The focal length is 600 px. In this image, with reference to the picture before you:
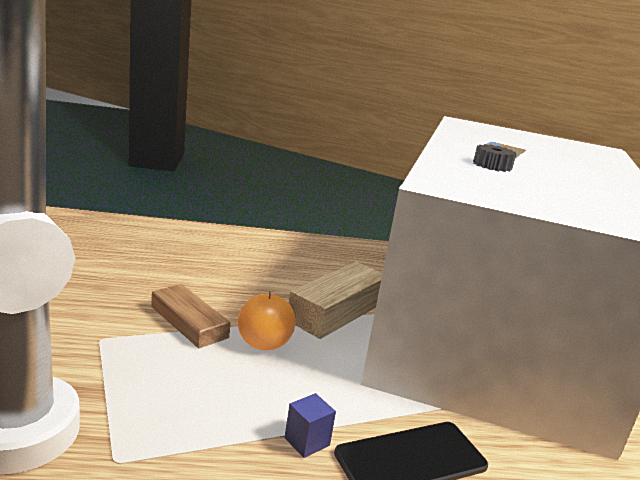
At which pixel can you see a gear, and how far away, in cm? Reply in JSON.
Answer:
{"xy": [494, 158], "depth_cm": 73.7}

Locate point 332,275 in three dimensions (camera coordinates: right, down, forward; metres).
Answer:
(0.018, 0.051, 0.871)

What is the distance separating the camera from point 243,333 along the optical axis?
736 mm

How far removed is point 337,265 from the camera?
1.019 meters

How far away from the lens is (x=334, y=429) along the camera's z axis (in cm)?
64.3

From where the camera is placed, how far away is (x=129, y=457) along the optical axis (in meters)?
0.567

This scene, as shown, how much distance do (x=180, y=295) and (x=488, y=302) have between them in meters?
0.399

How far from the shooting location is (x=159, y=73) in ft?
11.243

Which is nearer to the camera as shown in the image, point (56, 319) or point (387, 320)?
point (387, 320)

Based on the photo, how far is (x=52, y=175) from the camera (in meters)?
3.320

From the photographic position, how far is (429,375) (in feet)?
2.254

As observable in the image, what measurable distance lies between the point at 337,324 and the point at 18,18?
0.538m

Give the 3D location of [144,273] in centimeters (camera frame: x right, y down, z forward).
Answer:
(-26.2, 5.0, 90.3)

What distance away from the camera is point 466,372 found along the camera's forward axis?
672 millimetres

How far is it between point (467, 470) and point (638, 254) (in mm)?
268

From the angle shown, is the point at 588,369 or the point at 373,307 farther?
the point at 373,307

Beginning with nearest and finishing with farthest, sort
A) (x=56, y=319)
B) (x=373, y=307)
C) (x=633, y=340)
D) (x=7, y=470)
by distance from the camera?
1. (x=7, y=470)
2. (x=633, y=340)
3. (x=56, y=319)
4. (x=373, y=307)

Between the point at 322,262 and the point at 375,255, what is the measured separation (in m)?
0.111
